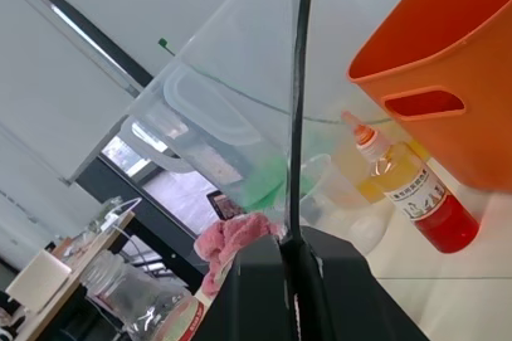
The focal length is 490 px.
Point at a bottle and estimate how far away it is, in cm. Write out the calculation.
Location: (406, 180)
Endpoints: (386, 197), (423, 162)
Span in the image = sqrt((423 - 386)**2 + (197 - 162)**2) = 51 px
True span ~ 3.8 cm
Distance = focal length * true span / span in the image = 490 * 3.8 / 51 = 36.5 cm
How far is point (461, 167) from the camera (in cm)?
39.4
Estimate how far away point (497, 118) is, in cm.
31.6
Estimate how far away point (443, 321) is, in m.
0.357
